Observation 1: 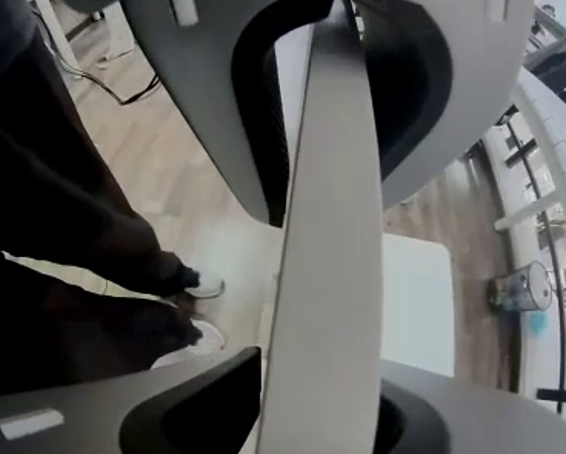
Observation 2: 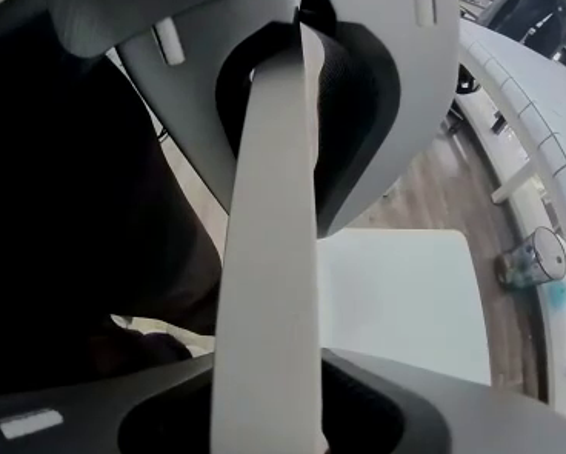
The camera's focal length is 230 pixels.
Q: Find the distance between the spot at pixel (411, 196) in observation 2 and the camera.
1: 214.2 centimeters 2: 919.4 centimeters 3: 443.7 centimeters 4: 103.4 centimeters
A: 4
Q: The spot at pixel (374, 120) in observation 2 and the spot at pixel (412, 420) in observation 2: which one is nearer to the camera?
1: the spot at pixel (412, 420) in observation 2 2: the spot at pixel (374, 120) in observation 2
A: 1
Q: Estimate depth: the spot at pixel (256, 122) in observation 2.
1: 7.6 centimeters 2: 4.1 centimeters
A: 1
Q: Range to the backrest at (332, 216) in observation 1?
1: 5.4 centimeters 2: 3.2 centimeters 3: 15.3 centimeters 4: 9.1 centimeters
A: 1
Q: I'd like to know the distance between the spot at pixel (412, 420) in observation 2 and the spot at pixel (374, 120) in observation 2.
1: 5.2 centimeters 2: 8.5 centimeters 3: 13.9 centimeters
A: 2
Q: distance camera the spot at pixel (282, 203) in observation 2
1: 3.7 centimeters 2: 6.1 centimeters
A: 2
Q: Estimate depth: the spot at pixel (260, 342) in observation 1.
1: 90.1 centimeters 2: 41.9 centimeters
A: 1
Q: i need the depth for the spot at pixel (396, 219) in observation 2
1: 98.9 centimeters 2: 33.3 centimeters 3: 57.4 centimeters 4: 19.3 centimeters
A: 1
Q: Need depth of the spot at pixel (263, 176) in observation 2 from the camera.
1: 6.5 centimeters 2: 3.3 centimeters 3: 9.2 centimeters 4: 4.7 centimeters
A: 1
